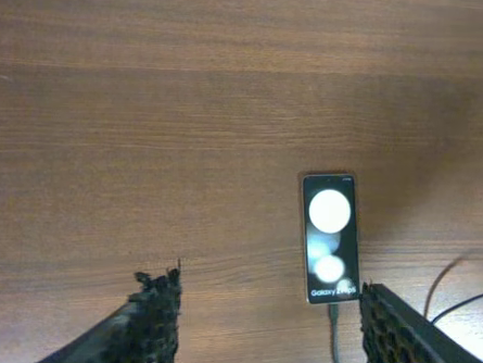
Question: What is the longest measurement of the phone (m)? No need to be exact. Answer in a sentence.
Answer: Measured end to end, the phone is approximately 0.16 meters.

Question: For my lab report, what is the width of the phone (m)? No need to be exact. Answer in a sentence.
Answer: For the phone, the width is 0.07 meters.

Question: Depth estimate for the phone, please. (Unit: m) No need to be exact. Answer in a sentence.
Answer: Looking through the camera, the phone is about 0.46 meters away.

